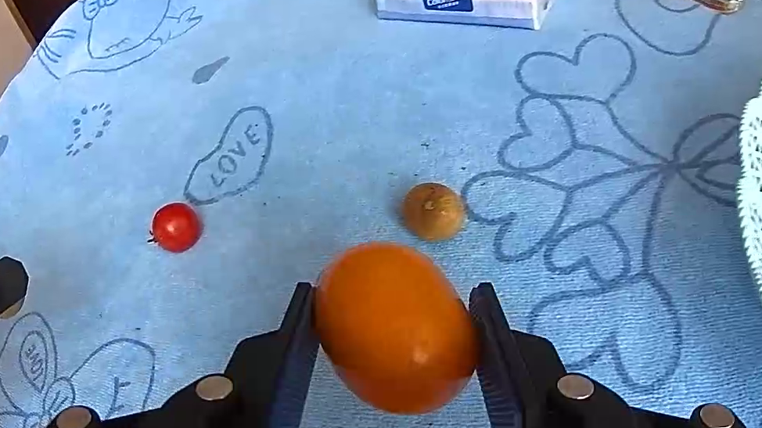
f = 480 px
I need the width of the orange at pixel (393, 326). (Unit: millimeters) About 33 millimeters.
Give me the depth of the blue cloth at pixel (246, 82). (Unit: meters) Its depth is about 0.343 meters.
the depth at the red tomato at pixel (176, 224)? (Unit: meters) Roughly 0.240 meters from the viewpoint.
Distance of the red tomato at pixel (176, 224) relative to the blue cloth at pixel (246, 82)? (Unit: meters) Somewhere around 0.141 meters.
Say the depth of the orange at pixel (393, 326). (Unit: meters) The depth is 0.100 meters.
